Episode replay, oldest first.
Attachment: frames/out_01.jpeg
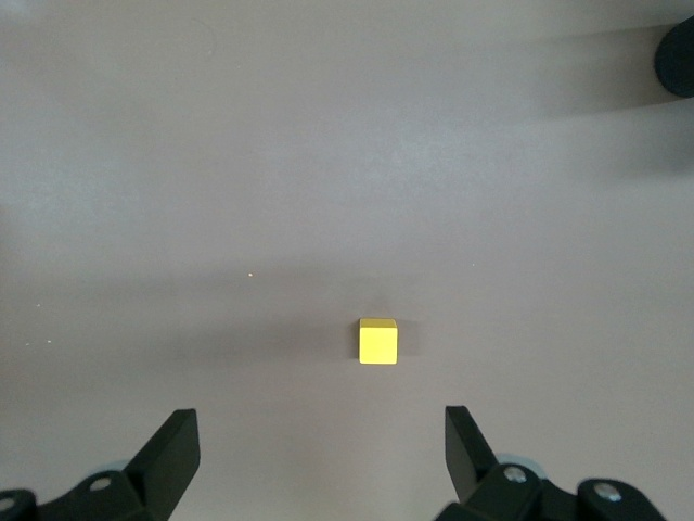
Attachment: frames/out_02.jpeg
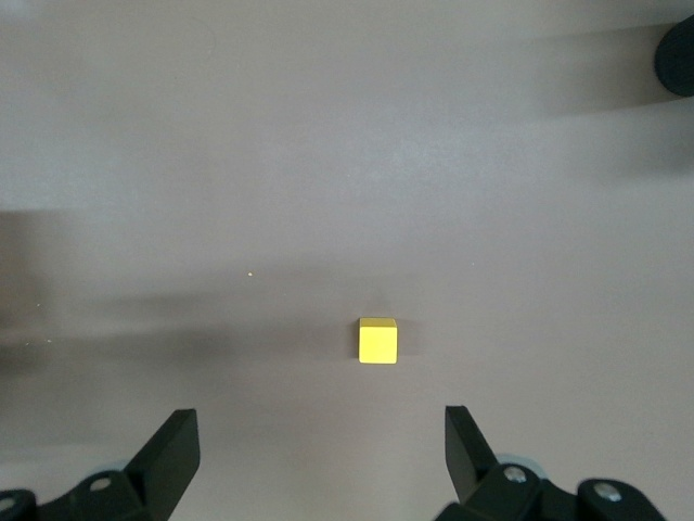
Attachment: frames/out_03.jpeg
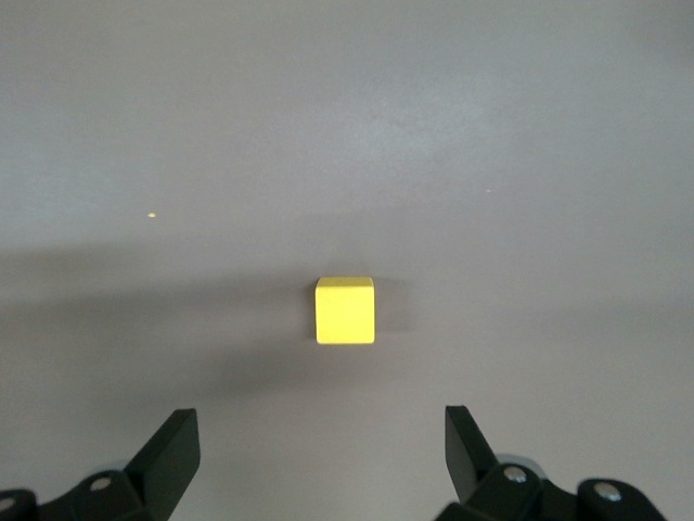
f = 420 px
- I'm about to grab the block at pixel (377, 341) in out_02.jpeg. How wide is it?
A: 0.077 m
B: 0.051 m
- B
